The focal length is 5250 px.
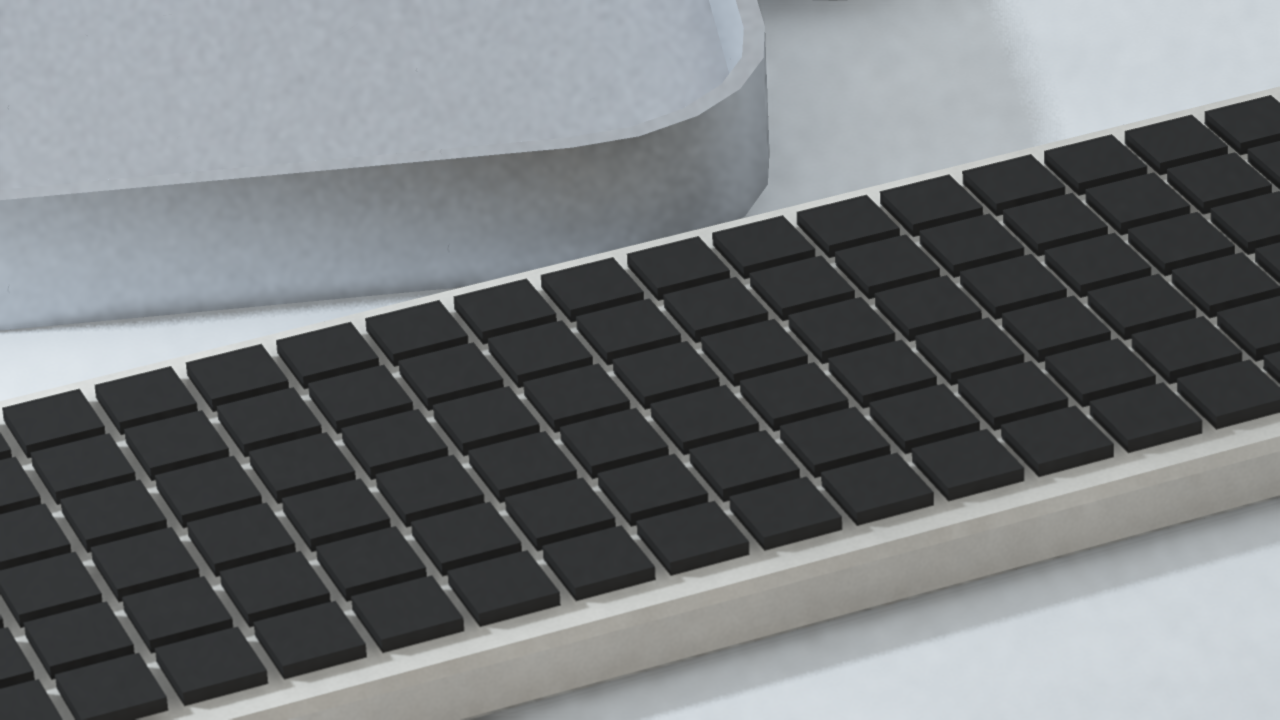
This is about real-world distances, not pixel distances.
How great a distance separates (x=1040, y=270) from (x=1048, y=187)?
3.5cm

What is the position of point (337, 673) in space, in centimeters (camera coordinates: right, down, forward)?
(-5.5, 5.7, 94.8)

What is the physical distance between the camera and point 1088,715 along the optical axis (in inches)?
37.43

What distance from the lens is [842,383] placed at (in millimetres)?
1027

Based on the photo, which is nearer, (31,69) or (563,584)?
(563,584)

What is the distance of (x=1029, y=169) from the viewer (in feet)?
3.588

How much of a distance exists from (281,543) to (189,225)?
0.396 ft

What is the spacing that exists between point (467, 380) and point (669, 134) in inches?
3.47

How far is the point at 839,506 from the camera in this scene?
3.246ft

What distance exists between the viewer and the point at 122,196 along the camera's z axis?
107.6 centimetres

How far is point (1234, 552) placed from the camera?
3.265 feet

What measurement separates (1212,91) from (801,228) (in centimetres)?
12.3

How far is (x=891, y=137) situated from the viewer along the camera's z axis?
114.5cm

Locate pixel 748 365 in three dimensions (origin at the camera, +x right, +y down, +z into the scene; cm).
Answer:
(2.1, 0.1, 103.0)

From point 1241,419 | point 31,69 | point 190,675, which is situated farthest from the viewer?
point 31,69

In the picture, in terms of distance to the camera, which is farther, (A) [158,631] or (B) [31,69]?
(B) [31,69]

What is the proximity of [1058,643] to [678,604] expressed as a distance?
0.071 m

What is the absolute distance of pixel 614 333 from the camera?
1.043 m

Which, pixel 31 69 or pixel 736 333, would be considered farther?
pixel 31 69

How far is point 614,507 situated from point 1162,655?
0.353 feet

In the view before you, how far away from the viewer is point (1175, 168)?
1091mm

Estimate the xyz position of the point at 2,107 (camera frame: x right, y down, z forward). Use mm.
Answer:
(-142, -56, 1169)

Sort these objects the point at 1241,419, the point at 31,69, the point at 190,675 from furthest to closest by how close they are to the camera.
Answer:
the point at 31,69 → the point at 1241,419 → the point at 190,675
